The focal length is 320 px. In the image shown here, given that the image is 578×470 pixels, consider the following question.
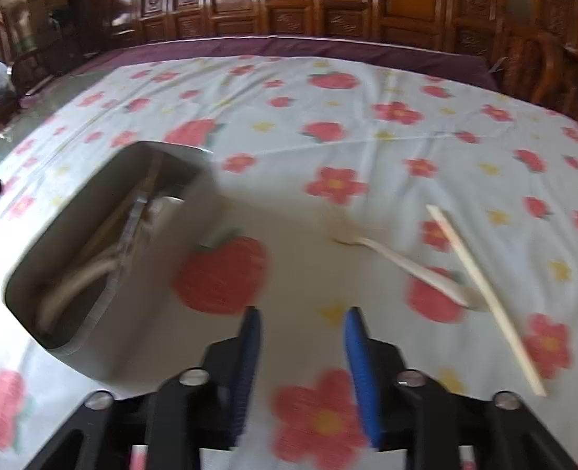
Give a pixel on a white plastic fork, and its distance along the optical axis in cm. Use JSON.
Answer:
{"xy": [404, 259], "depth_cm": 24.4}

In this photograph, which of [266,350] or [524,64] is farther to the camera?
[524,64]

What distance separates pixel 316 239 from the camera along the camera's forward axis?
267mm

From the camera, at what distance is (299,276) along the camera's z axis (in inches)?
9.61

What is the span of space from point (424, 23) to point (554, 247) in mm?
1018

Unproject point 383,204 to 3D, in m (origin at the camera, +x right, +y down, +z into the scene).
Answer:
(0.086, -0.028, 0.287)

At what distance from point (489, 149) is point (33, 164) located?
69.6 cm

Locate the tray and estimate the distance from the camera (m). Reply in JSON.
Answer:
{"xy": [106, 309], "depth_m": 0.176}

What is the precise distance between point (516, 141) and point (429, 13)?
0.83 meters

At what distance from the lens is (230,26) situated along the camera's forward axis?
114.3cm

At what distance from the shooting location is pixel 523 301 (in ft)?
0.68

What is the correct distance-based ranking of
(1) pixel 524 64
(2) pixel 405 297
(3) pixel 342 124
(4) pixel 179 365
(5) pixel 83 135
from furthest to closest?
(1) pixel 524 64 > (5) pixel 83 135 > (3) pixel 342 124 > (2) pixel 405 297 > (4) pixel 179 365

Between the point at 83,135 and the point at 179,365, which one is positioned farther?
the point at 83,135

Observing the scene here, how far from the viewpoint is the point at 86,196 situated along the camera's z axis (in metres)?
0.26

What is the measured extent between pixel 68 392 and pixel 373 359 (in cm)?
23.3

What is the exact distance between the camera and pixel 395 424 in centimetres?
6.3

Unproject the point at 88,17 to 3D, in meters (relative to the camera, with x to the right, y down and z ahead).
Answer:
(-1.206, -1.285, 1.300)

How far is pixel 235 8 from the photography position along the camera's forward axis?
108.8 centimetres

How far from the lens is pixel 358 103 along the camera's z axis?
421 mm
